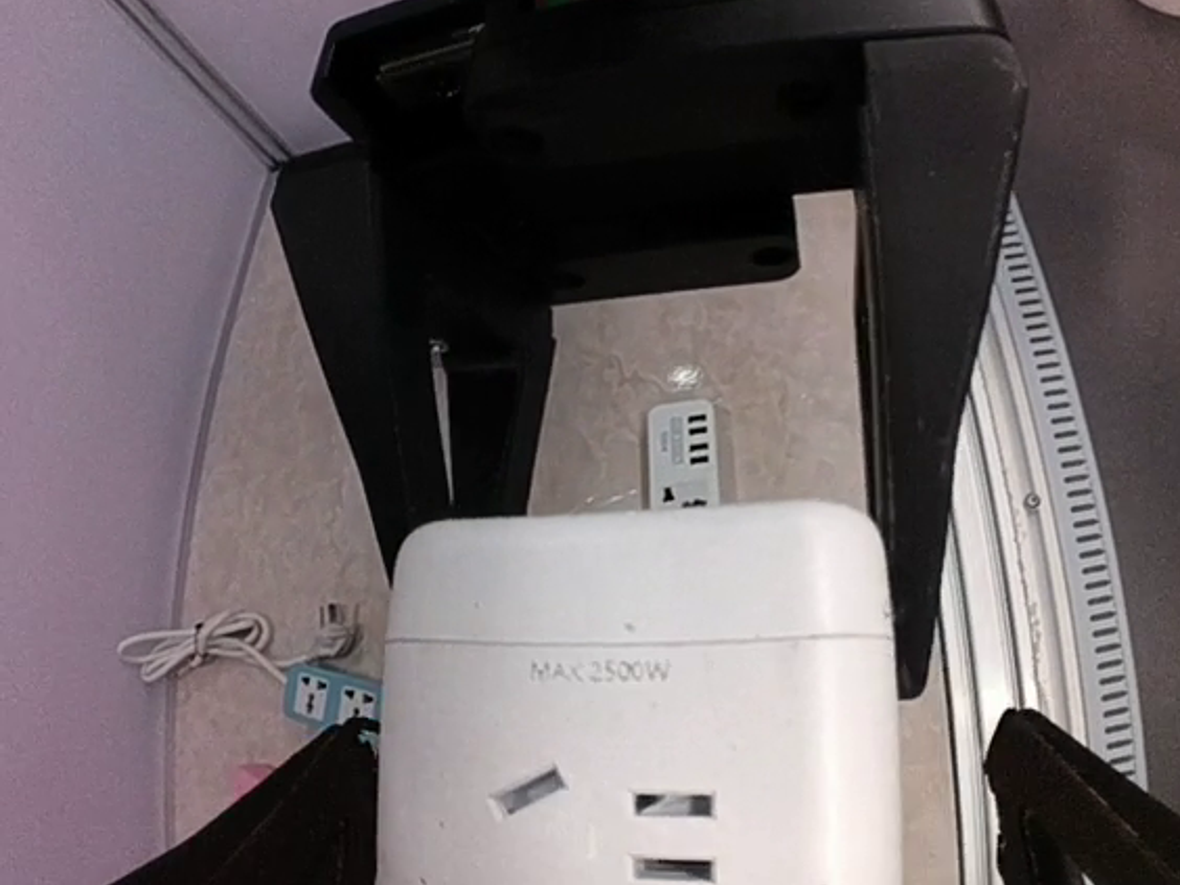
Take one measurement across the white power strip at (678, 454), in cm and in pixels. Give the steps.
True size: about 4.9 cm
Edge pixels: (649, 456), (718, 453)
Size in pixels = sqrt((718 - 649)^2 + (456 - 453)^2) = 69 px
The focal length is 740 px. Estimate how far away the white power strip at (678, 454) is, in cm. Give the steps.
Distance from the camera = focal length * true size / size in pixels = 740 * 4.9 / 69 = 52.6 cm
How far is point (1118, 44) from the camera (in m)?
0.59
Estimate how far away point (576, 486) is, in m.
0.56
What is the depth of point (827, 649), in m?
0.06
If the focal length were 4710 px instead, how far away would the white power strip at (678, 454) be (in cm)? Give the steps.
Distance from the camera = focal length * true size / size in pixels = 4710 * 4.9 / 69 = 334.5 cm
